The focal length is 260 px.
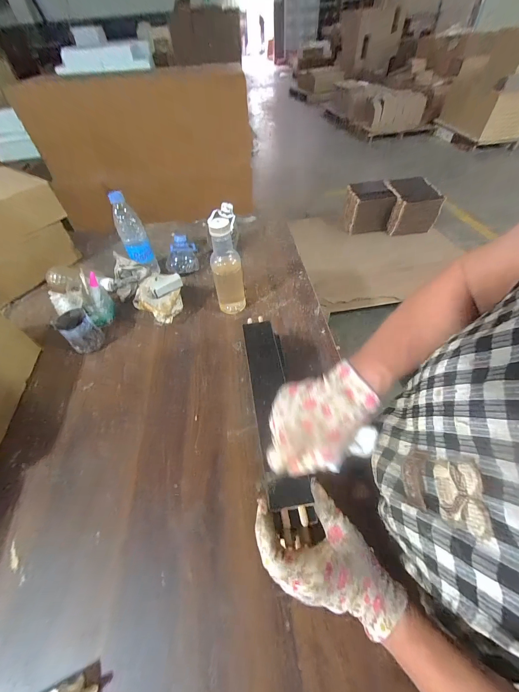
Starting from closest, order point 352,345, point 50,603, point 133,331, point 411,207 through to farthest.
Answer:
point 50,603 → point 133,331 → point 352,345 → point 411,207

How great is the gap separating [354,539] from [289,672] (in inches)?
6.80

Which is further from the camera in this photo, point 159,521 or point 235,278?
point 235,278

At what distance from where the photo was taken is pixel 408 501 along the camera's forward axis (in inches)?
8.61

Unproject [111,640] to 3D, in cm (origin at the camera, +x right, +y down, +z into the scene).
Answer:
(-16.9, 33.8, 30.0)

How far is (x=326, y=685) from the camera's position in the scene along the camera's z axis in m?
0.28

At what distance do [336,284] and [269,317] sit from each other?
3.695ft

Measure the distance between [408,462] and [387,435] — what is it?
0.173 feet

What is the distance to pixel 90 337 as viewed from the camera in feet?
1.82

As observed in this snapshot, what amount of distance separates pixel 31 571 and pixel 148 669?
0.19m

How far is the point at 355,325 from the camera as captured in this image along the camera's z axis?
5.122ft

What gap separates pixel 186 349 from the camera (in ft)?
1.89

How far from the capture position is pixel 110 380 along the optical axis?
52.1cm

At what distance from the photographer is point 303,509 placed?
286mm

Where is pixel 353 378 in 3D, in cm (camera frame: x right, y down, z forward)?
(9.5, 3.2, 26.4)

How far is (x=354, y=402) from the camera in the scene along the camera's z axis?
253mm

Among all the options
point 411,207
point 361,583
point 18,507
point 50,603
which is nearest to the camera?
point 361,583

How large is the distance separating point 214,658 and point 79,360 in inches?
20.78

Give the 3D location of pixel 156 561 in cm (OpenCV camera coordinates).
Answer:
(-13.6, 28.4, 34.5)

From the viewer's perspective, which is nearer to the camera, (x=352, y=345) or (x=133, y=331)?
(x=133, y=331)

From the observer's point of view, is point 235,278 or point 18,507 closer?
point 18,507

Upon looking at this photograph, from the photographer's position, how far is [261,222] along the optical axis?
0.87 m

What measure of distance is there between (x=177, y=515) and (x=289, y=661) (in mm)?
204
